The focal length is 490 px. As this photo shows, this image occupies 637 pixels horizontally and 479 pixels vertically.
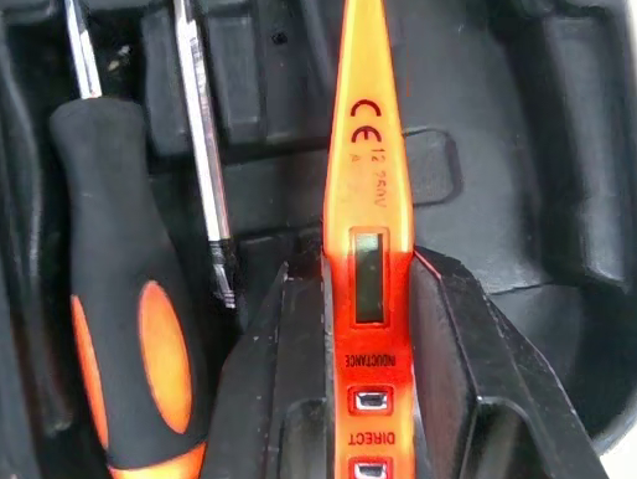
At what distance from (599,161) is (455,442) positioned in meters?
0.080

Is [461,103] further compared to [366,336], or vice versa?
[461,103]

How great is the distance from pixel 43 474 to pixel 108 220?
0.050 m

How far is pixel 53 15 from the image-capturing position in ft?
0.340

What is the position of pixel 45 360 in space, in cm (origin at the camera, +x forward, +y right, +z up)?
(9.8, -5.4, -2.4)

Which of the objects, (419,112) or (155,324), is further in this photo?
(419,112)

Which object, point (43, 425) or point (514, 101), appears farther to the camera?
point (514, 101)

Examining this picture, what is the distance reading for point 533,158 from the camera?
12.5 cm

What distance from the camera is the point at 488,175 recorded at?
125 mm

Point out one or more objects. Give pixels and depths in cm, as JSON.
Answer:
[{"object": "orange-and-black handle", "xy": [128, 348], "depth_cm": 9.7}, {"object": "slim orange tester pen", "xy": [362, 222], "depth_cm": 8.9}]

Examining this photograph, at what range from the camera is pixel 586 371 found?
11.3 cm

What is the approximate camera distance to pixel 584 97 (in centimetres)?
11.0

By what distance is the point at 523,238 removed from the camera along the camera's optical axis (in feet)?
0.408

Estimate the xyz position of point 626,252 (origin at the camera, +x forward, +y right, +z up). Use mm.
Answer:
(109, 70, -3)

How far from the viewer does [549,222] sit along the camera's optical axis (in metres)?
0.123

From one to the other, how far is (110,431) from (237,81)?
0.077 m

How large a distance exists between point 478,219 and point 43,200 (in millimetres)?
100

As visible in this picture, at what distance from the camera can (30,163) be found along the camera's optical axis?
9.9 cm
